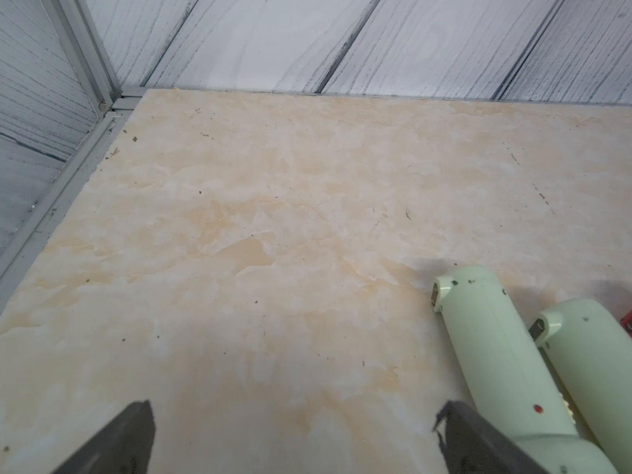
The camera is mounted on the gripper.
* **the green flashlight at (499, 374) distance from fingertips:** 11.1 centimetres
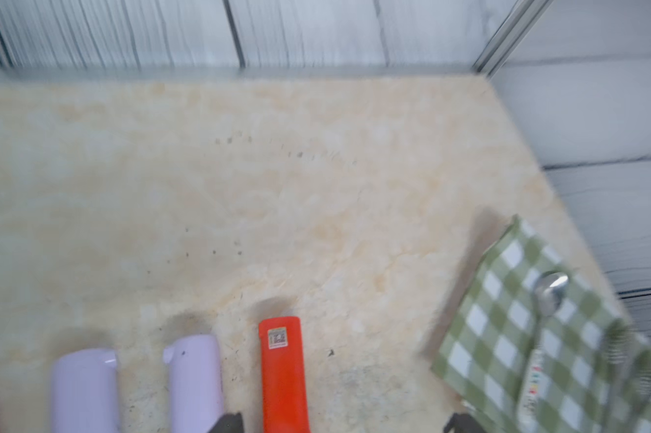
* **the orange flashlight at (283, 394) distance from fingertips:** 17.1 centimetres
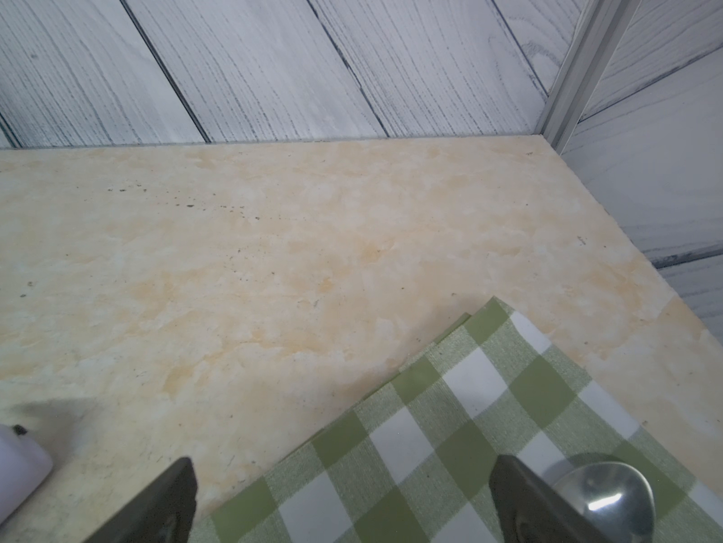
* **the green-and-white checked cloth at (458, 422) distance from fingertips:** 7.6 centimetres
